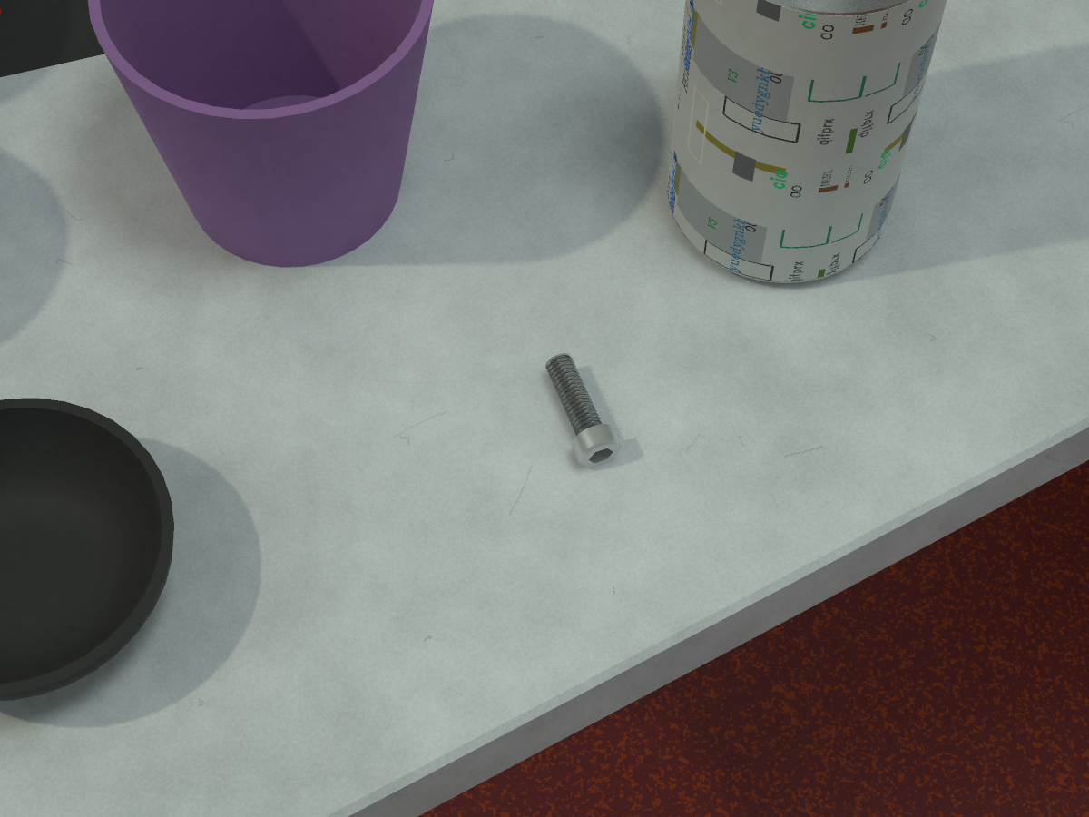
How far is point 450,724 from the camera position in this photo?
1.660 feet

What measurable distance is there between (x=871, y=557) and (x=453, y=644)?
0.390ft

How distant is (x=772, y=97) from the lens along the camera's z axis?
50.3cm

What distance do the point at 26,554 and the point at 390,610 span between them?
9.7cm

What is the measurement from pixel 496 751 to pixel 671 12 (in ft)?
0.810

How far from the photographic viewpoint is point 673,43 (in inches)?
24.45

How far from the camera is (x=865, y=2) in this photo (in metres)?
0.472

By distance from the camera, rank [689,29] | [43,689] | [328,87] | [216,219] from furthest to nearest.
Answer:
[328,87] → [216,219] → [689,29] → [43,689]

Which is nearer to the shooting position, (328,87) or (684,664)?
(684,664)

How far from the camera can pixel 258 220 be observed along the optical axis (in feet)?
1.803

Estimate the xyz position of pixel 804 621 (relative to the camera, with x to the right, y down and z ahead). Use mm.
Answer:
(172, 141, 1322)

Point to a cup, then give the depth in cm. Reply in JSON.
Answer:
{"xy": [281, 157], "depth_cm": 51.6}

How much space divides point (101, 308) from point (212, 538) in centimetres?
8.3

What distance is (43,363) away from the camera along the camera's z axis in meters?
0.560

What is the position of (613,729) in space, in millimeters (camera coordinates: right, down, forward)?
(44, 206, 1282)

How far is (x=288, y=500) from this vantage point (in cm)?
53.8

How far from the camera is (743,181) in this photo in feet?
1.758

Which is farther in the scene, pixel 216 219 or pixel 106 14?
pixel 216 219
